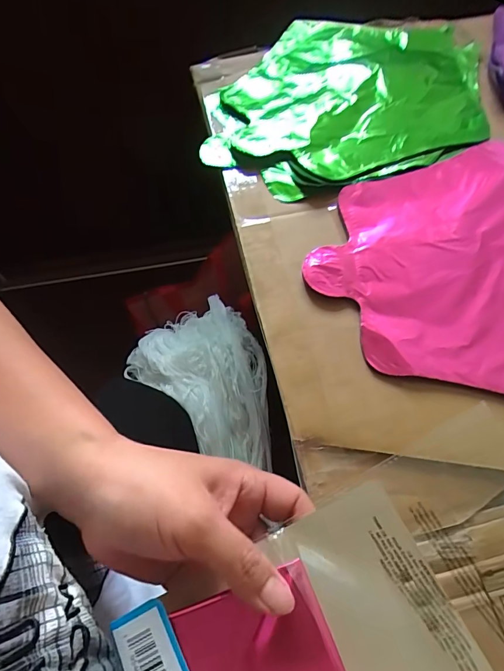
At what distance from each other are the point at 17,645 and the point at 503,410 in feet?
0.893

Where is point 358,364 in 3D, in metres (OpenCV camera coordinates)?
(0.071, 0.020, 0.270)

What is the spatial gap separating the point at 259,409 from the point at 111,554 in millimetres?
290

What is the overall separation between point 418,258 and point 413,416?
122mm

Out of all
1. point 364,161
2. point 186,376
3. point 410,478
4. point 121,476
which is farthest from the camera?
point 186,376

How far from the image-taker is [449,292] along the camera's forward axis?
0.966 feet

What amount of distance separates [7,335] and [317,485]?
0.679 ft

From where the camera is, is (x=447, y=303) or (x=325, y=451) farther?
(x=447, y=303)

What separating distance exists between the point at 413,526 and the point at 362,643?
0.070 meters

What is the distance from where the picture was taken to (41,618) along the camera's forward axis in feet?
0.507

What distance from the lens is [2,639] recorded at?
0.452ft

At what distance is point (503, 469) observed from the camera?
241 millimetres

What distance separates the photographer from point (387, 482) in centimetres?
23.9

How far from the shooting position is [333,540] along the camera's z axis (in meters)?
0.207

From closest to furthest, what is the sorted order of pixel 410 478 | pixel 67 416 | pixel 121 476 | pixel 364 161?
pixel 121 476
pixel 67 416
pixel 410 478
pixel 364 161

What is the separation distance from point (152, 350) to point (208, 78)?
308mm

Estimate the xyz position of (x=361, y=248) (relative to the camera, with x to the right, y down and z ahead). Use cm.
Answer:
(8.2, -6.5, 30.9)

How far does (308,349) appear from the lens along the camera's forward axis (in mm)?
274

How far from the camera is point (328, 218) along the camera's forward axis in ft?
1.072

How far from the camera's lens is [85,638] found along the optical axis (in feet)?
0.569

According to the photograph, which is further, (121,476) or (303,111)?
(303,111)

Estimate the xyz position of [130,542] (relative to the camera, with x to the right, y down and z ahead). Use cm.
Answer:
(-5.6, 9.5, 18.2)

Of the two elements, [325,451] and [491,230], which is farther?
[491,230]
